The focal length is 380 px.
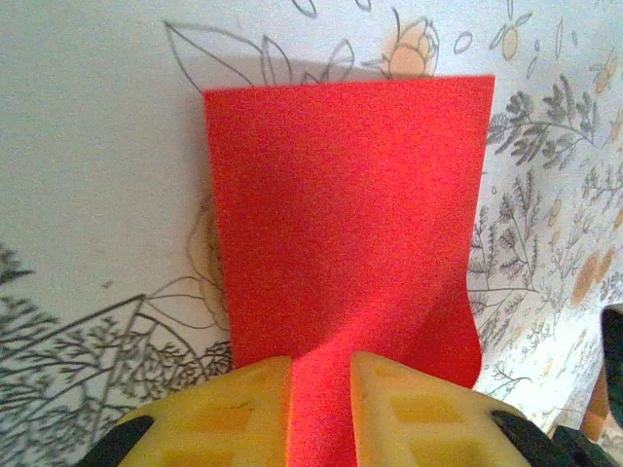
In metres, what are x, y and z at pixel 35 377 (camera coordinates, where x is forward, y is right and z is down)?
(0.062, -0.046, 0.024)

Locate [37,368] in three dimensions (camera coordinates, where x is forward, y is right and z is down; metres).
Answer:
(0.061, -0.045, 0.022)

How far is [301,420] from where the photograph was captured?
4.15 inches

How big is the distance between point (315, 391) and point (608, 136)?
20.7 cm

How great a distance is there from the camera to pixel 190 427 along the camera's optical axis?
64mm

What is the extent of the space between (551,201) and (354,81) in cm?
14.0

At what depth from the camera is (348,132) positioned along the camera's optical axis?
8.5 centimetres

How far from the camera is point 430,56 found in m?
0.10

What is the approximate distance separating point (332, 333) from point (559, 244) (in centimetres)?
16.4

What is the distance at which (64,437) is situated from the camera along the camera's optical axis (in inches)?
2.66

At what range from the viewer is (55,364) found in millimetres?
63

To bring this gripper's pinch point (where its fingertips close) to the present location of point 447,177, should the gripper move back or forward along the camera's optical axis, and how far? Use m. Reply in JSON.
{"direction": "forward", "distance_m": 0.019}

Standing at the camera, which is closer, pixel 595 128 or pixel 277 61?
pixel 277 61

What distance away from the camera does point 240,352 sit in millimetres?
85

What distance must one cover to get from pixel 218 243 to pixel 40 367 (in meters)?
0.04

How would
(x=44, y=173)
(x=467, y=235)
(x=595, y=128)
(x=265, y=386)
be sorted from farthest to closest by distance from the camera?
(x=595, y=128), (x=467, y=235), (x=265, y=386), (x=44, y=173)

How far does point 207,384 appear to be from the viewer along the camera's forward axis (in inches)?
2.95

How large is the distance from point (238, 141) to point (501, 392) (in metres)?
0.22

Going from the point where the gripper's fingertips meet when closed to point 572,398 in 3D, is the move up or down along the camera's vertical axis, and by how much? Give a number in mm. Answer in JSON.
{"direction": "down", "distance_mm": 122}

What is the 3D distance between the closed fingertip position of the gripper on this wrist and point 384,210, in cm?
4.4

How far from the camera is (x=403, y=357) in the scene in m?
0.13

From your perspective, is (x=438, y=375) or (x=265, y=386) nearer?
(x=265, y=386)

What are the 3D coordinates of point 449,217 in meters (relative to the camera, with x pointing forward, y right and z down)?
(0.120, 0.043, -0.005)

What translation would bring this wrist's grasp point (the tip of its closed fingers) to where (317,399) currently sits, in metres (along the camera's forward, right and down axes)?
(0.013, -0.001, 0.012)

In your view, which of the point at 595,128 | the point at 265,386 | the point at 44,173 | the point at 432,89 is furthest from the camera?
the point at 595,128

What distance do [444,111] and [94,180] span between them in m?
0.09

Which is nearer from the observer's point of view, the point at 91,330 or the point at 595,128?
the point at 91,330
